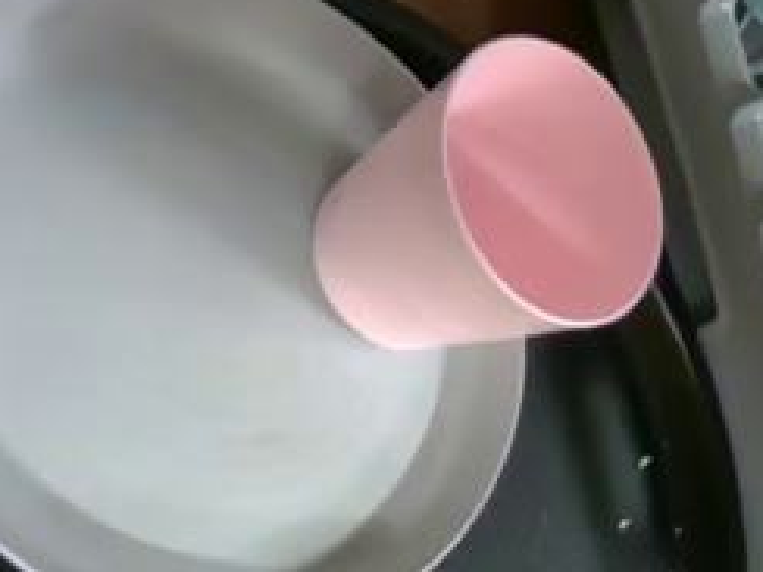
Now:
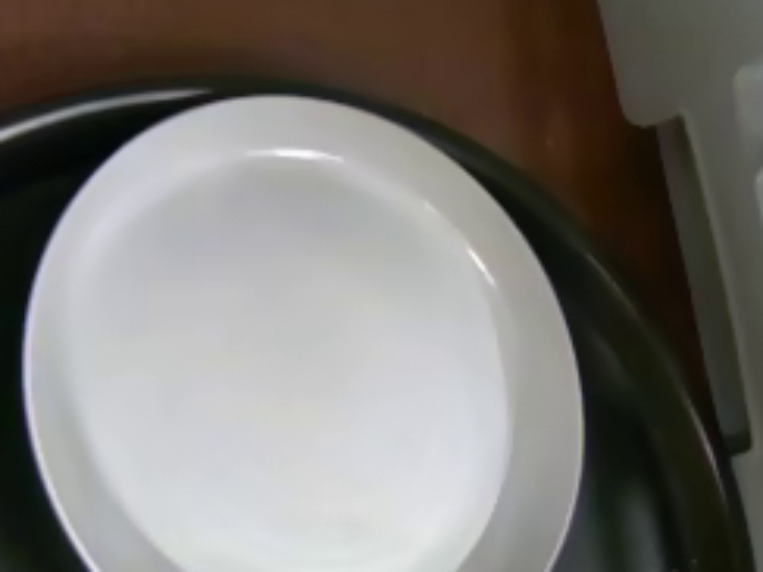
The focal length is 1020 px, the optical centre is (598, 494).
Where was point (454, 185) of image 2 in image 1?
[359, 46]
